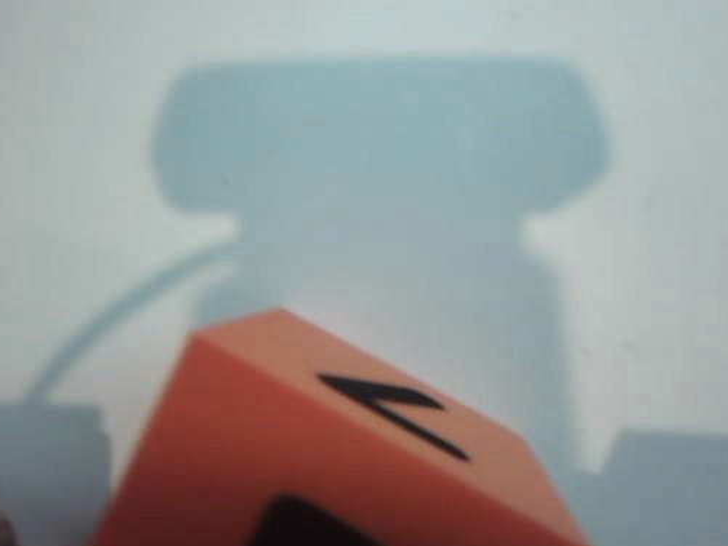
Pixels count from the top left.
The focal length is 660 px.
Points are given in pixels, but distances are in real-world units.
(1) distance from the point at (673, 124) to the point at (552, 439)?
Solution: roughly 6.2 cm
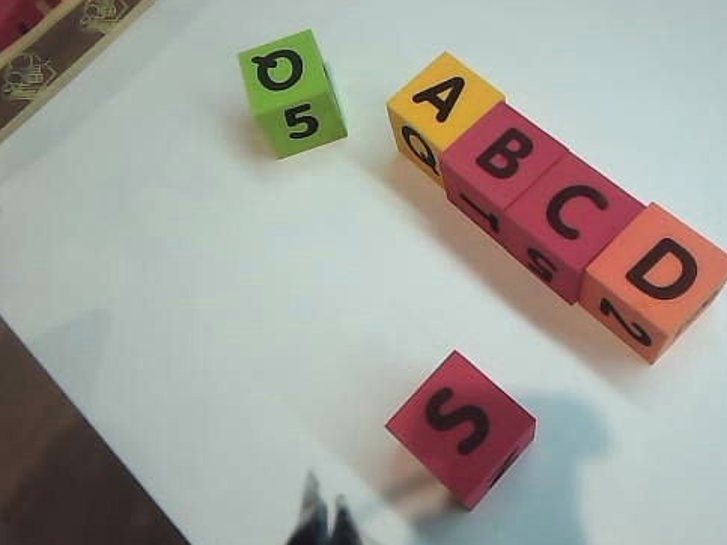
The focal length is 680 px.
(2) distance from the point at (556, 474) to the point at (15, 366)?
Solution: roughly 123.6 cm
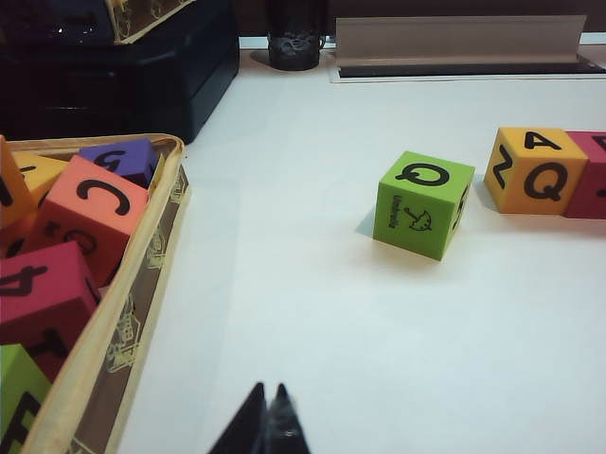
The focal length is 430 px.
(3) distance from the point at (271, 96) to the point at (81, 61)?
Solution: roughly 22.3 cm
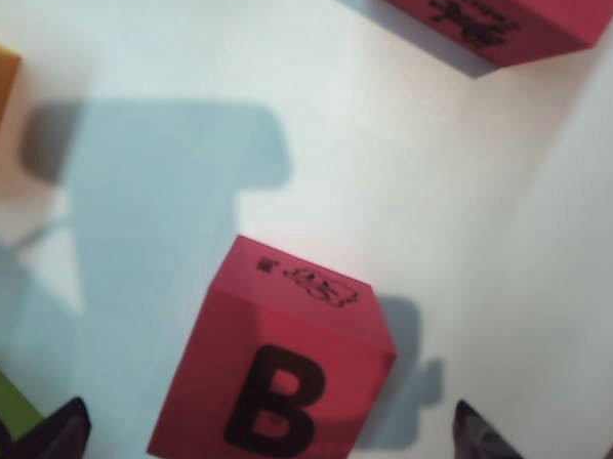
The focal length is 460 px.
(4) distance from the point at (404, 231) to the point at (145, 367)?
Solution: roughly 10.8 cm
